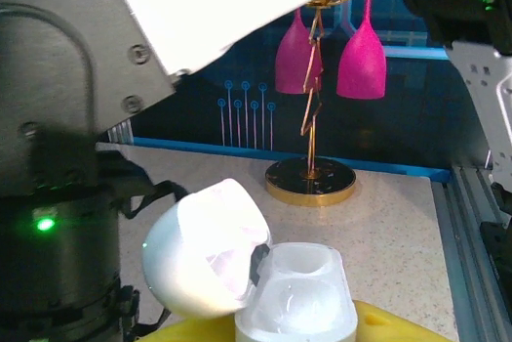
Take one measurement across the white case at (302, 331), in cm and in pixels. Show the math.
Real size ≈ 1.9 cm
Edge pixels: (236, 331), (355, 331)
Apparent size = 355 - 236 = 119 px
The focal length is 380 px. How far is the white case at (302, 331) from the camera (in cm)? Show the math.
Distance from the camera = focal length × real size / apparent size = 380 × 1.9 / 119 = 6.1 cm
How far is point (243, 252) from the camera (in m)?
0.072
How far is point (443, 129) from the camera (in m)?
0.710
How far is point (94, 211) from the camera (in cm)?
15.2
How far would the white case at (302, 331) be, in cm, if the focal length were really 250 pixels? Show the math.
Distance from the camera = focal length × real size / apparent size = 250 × 1.9 / 119 = 4.0 cm
